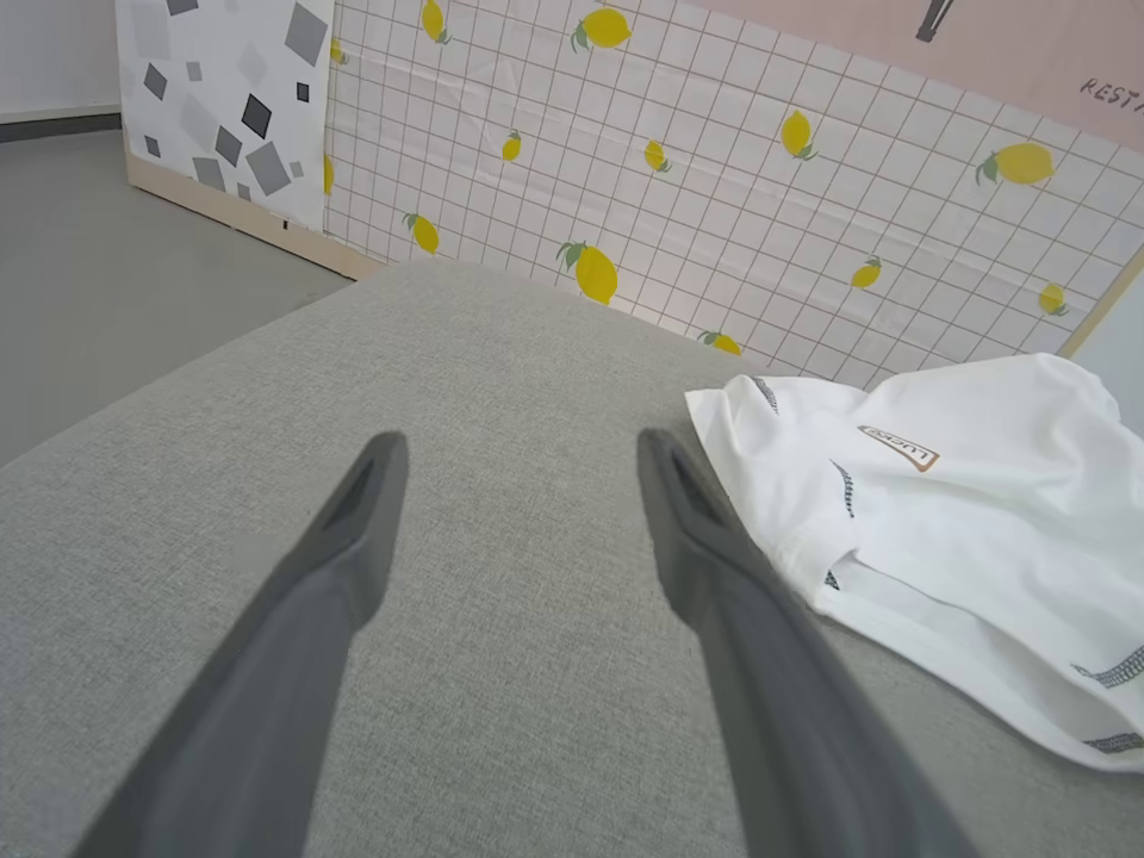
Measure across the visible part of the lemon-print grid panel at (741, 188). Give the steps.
True size ≈ 122.5 cm
Endpoints: (332, 76), (1105, 289)
Apparent size = √((1105 - 332)² + (289 - 76)²) = 802 px
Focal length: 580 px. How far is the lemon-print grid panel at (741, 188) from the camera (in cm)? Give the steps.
Distance = focal length · true size / apparent size = 580 · 122.5 / 802 = 88.6 cm
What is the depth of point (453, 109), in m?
0.973
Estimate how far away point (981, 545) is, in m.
0.286
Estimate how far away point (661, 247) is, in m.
0.950
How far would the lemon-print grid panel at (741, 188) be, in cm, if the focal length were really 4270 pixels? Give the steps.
Distance = focal length · true size / apparent size = 4270 · 122.5 / 802 = 652.2 cm
